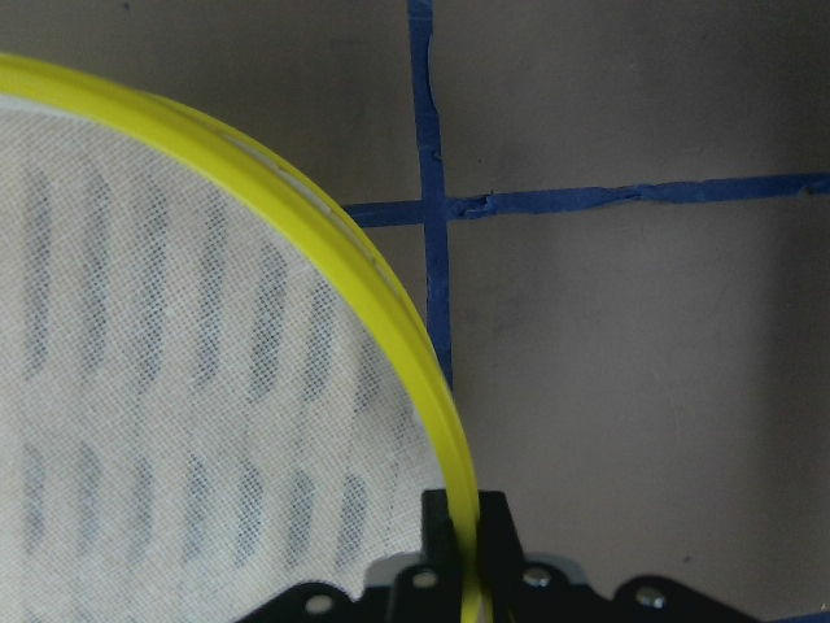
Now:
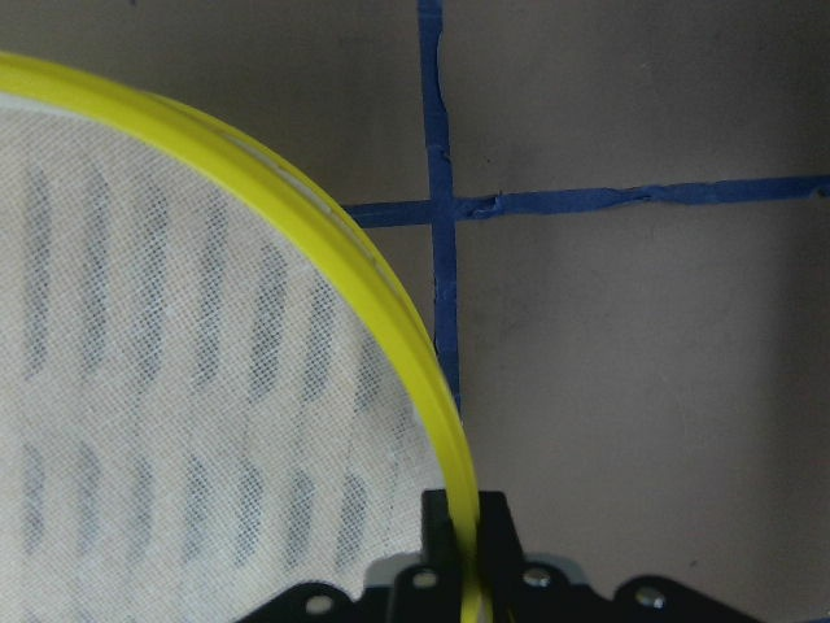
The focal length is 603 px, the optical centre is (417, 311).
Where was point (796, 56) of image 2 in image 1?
[783, 56]
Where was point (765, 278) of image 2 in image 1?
[755, 275]
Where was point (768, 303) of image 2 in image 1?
[758, 300]
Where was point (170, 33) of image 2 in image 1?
[164, 36]
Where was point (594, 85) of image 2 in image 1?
[583, 85]
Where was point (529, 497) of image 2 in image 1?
[523, 495]
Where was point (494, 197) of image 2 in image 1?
[486, 197]
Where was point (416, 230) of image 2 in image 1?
[409, 230]
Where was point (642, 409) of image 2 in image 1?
[635, 407]
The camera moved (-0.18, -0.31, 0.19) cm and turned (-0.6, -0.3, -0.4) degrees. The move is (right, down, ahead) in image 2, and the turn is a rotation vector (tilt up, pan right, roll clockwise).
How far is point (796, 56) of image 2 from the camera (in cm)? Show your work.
Same point in image 1: (783, 56)
Lens distortion: small
Without the rotation = (783, 56) rotated by (0.6, 0.3, 0.4) degrees = (791, 50)
Disparity in y = 50 - 56 = -6 px, too small to triangulate
Depth by eye: about 25.9 cm
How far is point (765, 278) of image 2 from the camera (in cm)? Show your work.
Same point in image 1: (755, 275)
Lens distortion: small
Without the rotation = (755, 275) rotated by (0.6, 0.3, 0.4) degrees = (760, 271)
Disparity in y = 271 - 278 = -7 px, too small to triangulate
Depth by eye: about 27.8 cm
